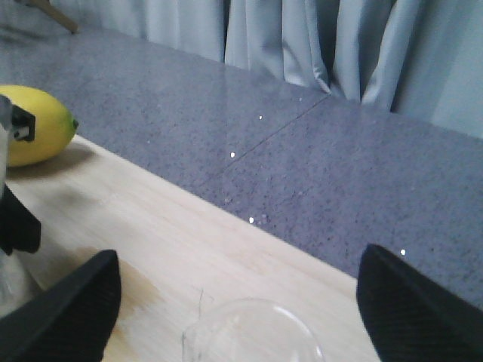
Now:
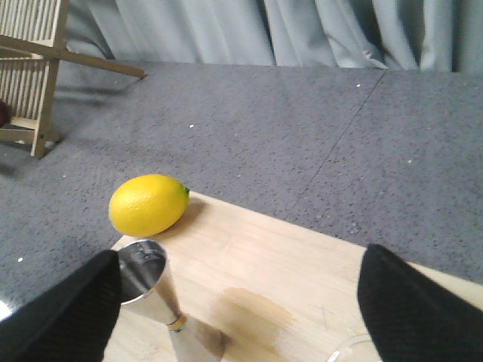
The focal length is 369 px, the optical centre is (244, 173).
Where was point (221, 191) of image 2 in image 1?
[120, 151]
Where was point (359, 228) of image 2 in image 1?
[268, 221]
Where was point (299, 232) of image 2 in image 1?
[200, 205]
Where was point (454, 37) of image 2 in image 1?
[400, 78]
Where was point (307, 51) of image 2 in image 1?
[259, 54]
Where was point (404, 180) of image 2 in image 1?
[327, 187]
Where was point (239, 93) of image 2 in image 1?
[176, 73]
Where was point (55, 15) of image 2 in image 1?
out of view
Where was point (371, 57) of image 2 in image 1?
[319, 77]
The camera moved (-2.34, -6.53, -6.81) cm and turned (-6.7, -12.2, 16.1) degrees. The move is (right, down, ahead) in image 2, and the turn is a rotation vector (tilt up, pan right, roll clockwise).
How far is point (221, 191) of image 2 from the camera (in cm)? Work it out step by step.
Same point in image 1: (120, 151)
Lens distortion: small
With the camera's turn undone = (120, 151) rotated by (6.7, 12.2, -16.1) degrees = (194, 133)
Parallax in y = 133 − 191 = -58 px
Pixels from centre = 133 − 173 = -40 px
Depth = (focal length × move down − pixels from centre × move ahead) / parallax = (369 × (-6.53) − (-40) × (-6.81)) / (-58) = (-2409.57 − 272.4) / (-58) = -2681.97 / (-58) = 46.2 cm
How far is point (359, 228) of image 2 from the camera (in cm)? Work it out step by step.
Same point in image 1: (268, 221)
Lens distortion: small
With the camera's turn undone = (268, 221) rotated by (6.7, 12.2, -16.1) degrees = (355, 159)
Parallax in y = 159 − 228 = -69 px
Pixels from centre = 159 − 173 = -14 px
Depth = (focal length × move down − pixels from centre × move ahead) / parallax = (369 × (-6.53) − (-14) × (-6.81)) / (-69) = (-2409.57 − 95.34) / (-69) = -2504.91 / (-69) = 36.3 cm
